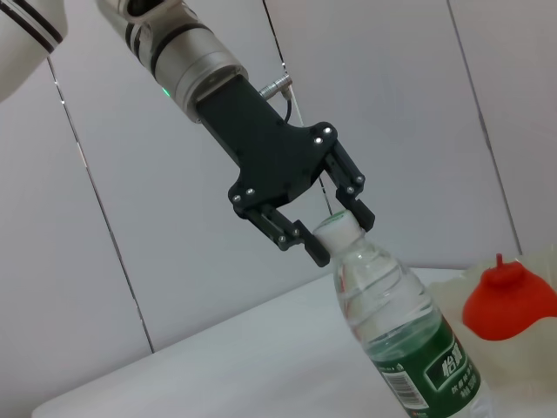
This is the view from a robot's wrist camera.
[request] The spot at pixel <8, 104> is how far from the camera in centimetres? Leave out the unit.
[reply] 80.8
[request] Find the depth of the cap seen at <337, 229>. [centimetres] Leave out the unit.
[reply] 35.6
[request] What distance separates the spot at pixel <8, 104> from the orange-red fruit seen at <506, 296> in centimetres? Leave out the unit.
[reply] 74.0
